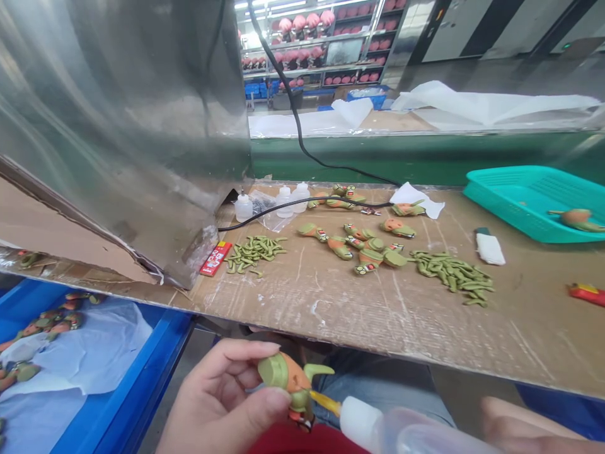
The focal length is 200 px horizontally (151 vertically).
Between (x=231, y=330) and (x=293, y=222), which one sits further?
(x=231, y=330)

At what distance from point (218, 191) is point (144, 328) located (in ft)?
1.44

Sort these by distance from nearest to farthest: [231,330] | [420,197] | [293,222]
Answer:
[293,222] < [420,197] < [231,330]

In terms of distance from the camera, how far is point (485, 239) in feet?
1.42

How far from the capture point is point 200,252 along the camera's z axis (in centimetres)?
28.8

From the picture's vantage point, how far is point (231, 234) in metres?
0.38

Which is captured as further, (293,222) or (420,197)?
(420,197)

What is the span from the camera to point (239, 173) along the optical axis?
394 mm

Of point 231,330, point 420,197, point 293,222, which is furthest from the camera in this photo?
point 231,330

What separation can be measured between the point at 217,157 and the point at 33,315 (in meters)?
0.72

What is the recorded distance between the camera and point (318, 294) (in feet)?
1.04

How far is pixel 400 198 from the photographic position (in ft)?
1.57

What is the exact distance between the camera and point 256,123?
870 mm

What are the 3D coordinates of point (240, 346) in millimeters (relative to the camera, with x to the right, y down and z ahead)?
(-48, 122, 149)

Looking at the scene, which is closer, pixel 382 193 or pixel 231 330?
pixel 382 193

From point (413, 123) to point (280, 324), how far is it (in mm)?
1061

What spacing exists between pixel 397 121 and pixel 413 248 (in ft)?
2.77

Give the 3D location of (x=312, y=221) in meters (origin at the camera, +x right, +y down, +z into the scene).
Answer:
(0.016, -0.017, 0.435)

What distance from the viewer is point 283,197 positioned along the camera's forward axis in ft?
1.27

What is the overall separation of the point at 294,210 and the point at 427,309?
28.1 centimetres

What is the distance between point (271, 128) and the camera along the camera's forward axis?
0.84 meters

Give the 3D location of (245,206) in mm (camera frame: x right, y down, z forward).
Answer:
(-109, -54, 369)

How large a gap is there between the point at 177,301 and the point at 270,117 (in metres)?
1.09
